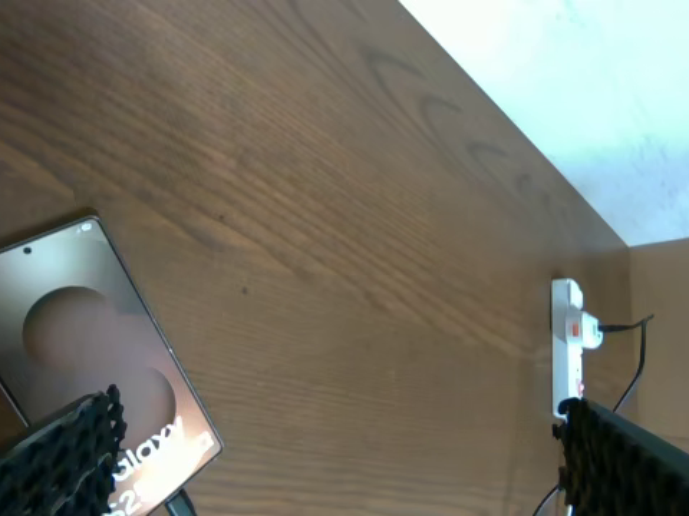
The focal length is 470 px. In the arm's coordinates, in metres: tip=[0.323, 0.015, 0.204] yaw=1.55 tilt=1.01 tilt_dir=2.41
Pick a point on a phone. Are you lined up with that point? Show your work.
Phone: at (43, 301)
Spot straight below the gripper: (58, 391)
Offset right in the image ≈ -0.013 m
Offset up in the image ≈ 0.044 m
Image right, in the arm's axes = (cos(yaw), sin(yaw)) = (cos(1.55), sin(1.55)) = (0.021, 1.000)
Image up, in the arm's axes = (-sin(yaw), cos(yaw)) = (-1.000, 0.021)
Move = offset right * image right + offset up * image up = -0.013 * (0.021, 1.000) + 0.044 * (-1.000, 0.021) = (-0.044, -0.012) m
Goal = tip + move = (0.323, 0.015) + (-0.044, -0.012) = (0.279, 0.003) m
Length of the move = sqrt((-0.044)^2 + (-0.012)^2) = 0.046 m
Lined up (within 0.02 m)? 0.046 >= 0.02, so no
